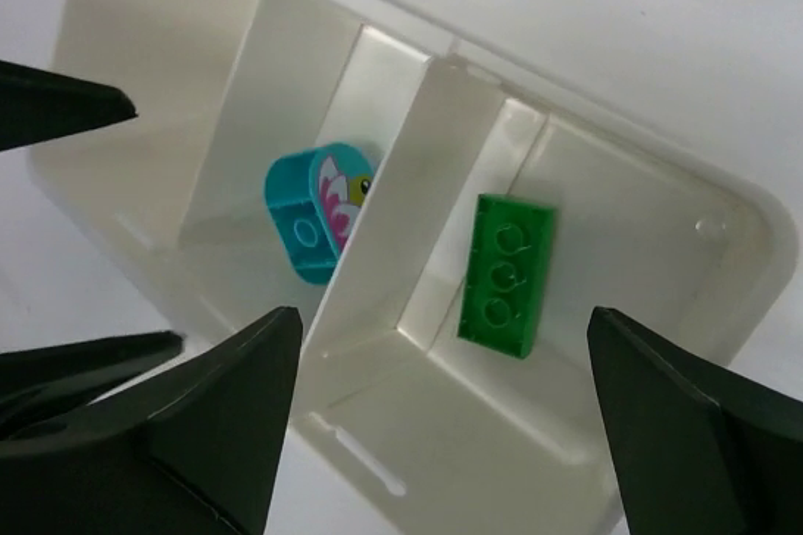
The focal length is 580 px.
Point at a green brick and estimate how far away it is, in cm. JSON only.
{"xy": [511, 247], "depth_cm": 23.8}
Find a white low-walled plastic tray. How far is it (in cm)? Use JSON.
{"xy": [249, 56], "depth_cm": 23.9}
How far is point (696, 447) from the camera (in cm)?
8.5
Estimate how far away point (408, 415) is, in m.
0.231
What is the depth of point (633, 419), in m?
0.115
